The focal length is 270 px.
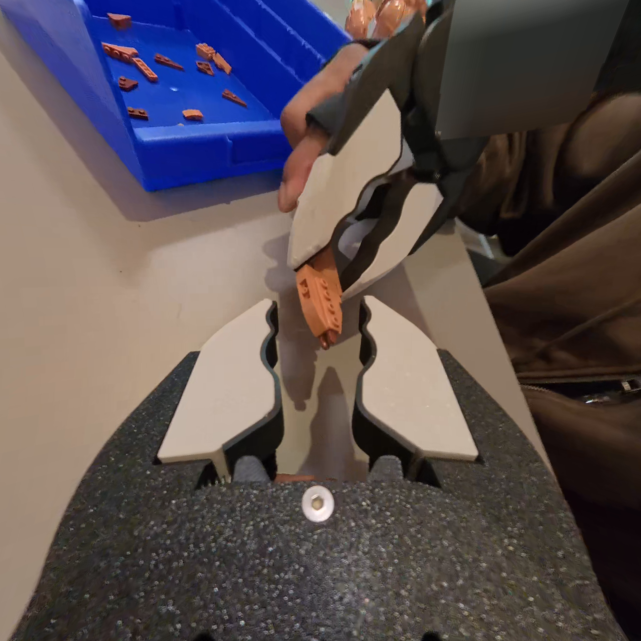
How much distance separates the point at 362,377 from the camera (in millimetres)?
82

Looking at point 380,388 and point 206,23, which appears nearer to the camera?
point 380,388

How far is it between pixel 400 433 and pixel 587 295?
285 millimetres

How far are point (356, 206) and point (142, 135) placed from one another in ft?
0.46

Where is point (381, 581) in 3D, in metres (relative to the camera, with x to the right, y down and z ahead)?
(0.009, 0.040, 0.041)

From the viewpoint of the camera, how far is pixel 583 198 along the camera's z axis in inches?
10.54

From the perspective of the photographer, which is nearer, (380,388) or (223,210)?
(380,388)

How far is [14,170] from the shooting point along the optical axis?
0.18 metres

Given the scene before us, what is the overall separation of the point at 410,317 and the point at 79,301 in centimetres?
23.8

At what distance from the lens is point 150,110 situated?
9.94 inches

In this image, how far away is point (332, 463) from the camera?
0.529 feet

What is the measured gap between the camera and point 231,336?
0.10 metres

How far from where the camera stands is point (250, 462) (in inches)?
2.33

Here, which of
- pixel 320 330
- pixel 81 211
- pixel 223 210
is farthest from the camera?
pixel 223 210

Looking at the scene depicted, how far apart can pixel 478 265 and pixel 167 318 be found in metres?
0.45

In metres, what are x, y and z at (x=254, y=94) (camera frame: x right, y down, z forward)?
(-0.081, -0.277, 0.329)

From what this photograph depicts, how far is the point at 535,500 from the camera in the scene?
0.175 ft
